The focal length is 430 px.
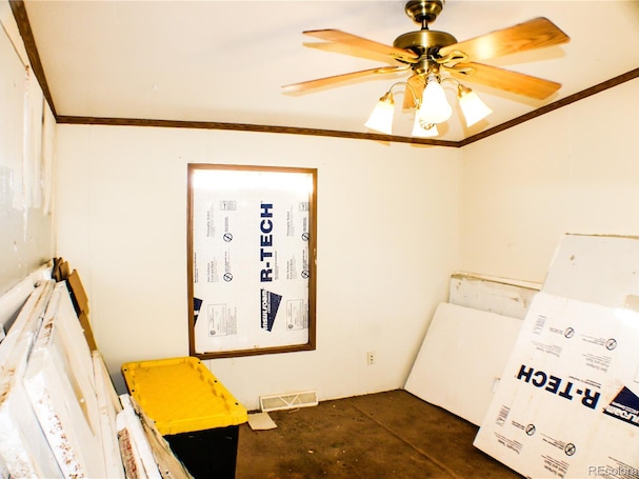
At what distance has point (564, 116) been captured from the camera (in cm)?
290

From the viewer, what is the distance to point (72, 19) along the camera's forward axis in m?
1.70

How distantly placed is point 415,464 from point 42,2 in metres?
2.99

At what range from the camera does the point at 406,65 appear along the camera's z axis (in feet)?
5.26

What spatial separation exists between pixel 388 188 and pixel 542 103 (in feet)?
4.38

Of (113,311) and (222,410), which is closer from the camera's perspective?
(222,410)

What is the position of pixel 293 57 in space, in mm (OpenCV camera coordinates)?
(-130, -899, 2101)

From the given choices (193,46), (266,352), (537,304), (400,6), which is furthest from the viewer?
(266,352)

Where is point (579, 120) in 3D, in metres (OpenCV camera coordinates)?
(1.71, -0.78, 2.79)

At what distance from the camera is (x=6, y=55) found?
1.43 m

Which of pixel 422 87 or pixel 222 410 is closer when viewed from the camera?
pixel 422 87

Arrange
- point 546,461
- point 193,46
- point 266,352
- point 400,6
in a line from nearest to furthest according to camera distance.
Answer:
point 400,6 → point 193,46 → point 546,461 → point 266,352

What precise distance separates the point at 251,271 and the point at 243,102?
1.31m

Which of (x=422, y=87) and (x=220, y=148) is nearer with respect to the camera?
(x=422, y=87)

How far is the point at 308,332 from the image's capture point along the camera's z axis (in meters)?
3.56

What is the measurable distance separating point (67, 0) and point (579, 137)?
2.93m

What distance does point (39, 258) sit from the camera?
85.3 inches

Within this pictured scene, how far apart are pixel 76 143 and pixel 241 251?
1.40 meters

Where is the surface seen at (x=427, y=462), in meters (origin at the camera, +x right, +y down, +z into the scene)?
(0.68, 1.40, 2.67)

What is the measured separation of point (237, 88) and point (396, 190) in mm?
1774

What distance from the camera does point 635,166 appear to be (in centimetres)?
248

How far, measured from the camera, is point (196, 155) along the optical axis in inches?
128

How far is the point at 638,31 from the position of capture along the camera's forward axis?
190 centimetres
